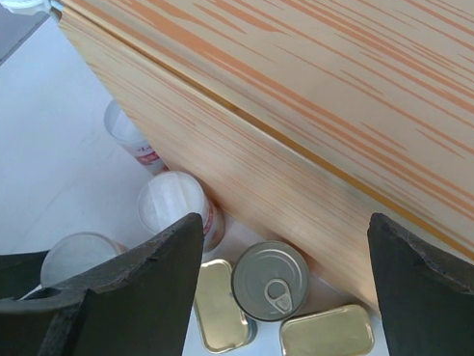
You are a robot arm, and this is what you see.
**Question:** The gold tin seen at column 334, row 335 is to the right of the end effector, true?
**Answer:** yes

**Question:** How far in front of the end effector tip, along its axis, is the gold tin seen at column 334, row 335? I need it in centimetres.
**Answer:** 3.5 centimetres in the pointing direction.

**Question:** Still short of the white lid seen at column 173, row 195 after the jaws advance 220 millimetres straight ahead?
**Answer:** no

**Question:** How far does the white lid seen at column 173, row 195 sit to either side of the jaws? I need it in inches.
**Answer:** Roughly 4.3 inches to the left for the white lid seen at column 173, row 195.

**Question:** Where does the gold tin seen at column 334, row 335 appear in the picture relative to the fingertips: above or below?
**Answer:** The gold tin seen at column 334, row 335 appears below the fingertips in the picture.

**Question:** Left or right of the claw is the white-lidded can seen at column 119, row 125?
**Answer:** My answer: left.

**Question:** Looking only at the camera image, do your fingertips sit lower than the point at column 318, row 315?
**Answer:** No.

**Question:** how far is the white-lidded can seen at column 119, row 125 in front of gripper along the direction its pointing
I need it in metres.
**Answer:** Around 0.211 metres to go.

